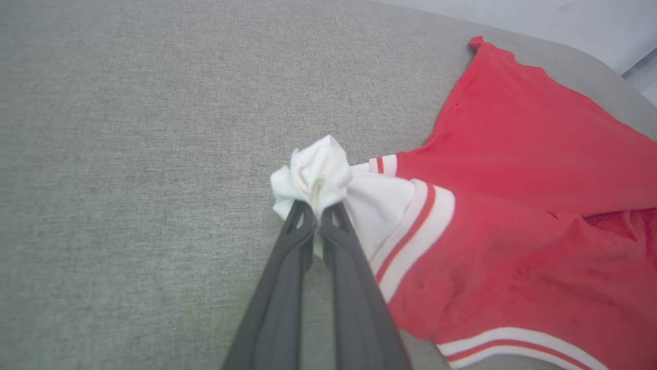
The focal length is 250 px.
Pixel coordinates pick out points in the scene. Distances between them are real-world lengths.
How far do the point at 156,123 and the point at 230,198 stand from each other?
7.4 cm

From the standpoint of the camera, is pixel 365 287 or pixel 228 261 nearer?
pixel 365 287

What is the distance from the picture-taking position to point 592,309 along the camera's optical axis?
15.5 centimetres

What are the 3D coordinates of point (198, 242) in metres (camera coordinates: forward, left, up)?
(0.131, 0.068, -0.035)

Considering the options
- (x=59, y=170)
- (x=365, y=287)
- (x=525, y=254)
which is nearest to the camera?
(x=365, y=287)

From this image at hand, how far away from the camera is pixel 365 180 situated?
0.112 m

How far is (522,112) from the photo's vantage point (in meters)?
0.249

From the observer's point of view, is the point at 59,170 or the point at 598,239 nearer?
the point at 59,170

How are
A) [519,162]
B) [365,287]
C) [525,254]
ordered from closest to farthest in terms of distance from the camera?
[365,287]
[525,254]
[519,162]

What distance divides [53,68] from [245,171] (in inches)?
6.63

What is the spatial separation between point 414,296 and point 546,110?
0.859 feet

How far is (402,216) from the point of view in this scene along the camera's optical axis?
0.368 ft

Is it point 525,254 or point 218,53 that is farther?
point 218,53

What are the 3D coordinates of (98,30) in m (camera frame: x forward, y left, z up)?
(0.203, 0.196, 0.124)

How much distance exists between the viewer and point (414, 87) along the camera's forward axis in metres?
0.237

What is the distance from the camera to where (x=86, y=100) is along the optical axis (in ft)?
0.526

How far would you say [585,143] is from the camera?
24.2 centimetres

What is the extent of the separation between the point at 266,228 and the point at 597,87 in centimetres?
51.3

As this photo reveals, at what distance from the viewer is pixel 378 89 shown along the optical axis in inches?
8.84

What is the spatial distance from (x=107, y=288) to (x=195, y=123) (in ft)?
0.345

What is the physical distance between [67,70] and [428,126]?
0.280m

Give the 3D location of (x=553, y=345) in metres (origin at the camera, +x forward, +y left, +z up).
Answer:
(0.142, -0.135, -0.102)

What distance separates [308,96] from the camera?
0.202 meters
